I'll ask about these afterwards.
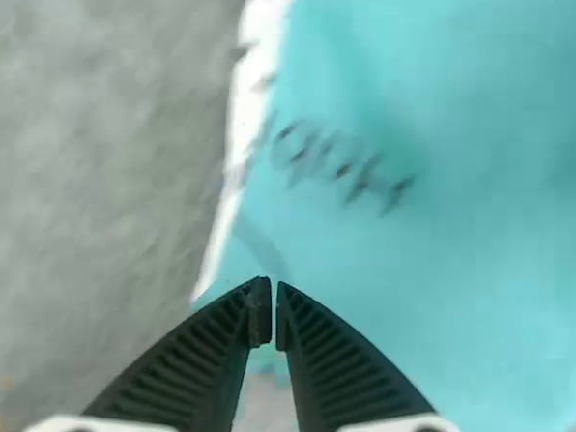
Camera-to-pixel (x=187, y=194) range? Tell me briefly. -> Its depth is about 193 mm.
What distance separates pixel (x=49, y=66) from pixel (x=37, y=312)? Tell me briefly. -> approx 113 mm
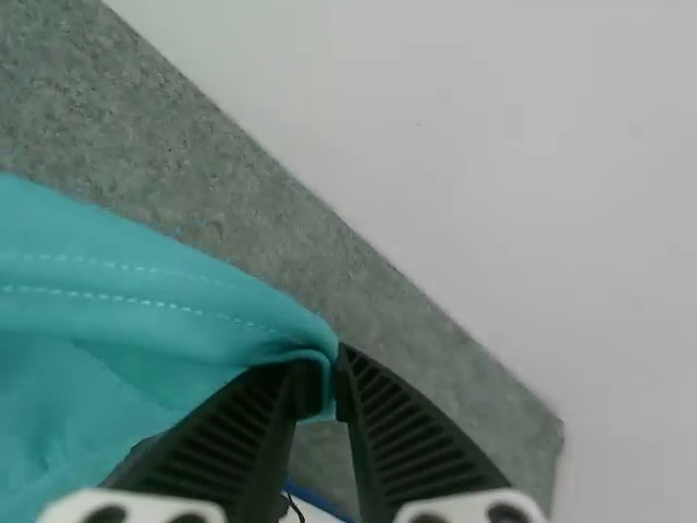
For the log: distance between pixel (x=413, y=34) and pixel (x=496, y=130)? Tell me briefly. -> Best guess: 94 mm.
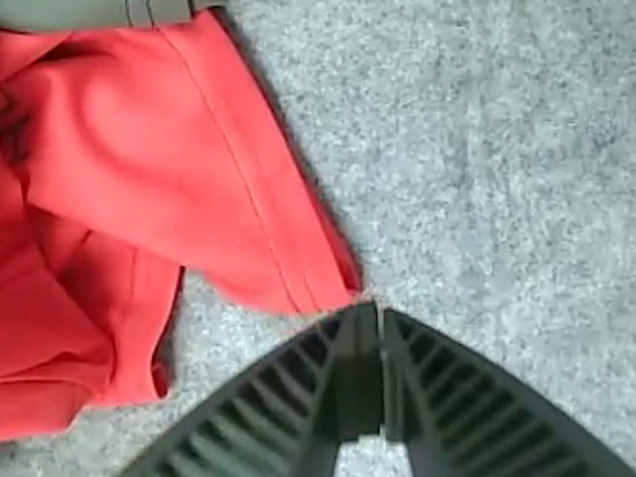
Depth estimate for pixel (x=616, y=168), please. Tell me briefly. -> Maybe 246 mm.
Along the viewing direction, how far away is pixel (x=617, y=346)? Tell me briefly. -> Approximately 252 mm.
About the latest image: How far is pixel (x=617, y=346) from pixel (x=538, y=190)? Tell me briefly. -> Approximately 53 mm.
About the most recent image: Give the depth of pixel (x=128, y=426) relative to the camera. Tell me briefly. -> About 311 mm from the camera.
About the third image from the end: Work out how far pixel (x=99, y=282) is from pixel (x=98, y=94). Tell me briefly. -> Around 86 mm, point to point.
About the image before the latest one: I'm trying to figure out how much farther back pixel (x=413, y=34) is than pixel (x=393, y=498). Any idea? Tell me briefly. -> Roughly 272 mm farther from the camera.
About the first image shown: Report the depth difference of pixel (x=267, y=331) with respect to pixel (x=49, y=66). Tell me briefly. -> Around -48 mm, I think.
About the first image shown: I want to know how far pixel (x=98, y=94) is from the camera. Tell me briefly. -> Maybe 176 mm.
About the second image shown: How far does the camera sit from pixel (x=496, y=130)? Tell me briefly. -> 378 mm, roughly.
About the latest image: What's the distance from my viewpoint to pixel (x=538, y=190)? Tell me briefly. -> 254 mm.
